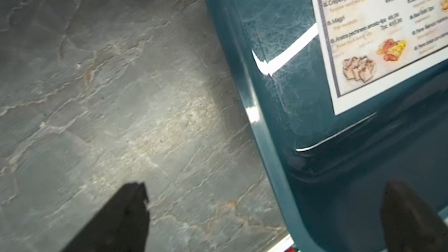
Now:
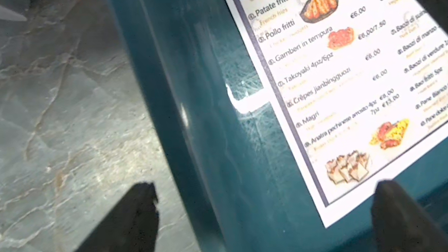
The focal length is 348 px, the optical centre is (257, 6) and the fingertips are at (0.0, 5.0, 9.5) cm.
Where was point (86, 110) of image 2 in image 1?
[105, 16]
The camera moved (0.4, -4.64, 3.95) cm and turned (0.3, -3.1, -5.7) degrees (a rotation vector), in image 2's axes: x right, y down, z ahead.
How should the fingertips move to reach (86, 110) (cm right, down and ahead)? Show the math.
Match in image 1: (105, 16)
Lens distortion: small
With the camera's turn undone = (105, 16) rotated by (-0.3, 3.1, 5.7) degrees = (127, 4)
Disparity in y = 4 - 110 = -106 px
Pixels from centre = 4 - 6 = -2 px
Depth = (focal length * move down - pixels from centre * move ahead) / disparity = (348 * (-4.64) - (-2) * 3.95) / (-106) = (-1614.72 - (-7.9)) / (-106) = -1606.82 / (-106) = 15.2 cm
Right of the camera ~ -7.4 cm
Down from the camera ~ 4.2 cm
From the fingertips = (right, down, depth) - fingertips = (-7.4, 4.2, 15.2) - (0.0, 5.0, 9.5) = (-7.4, -0.8, 5.7) cm
Would closing now pinch that exact spot? no
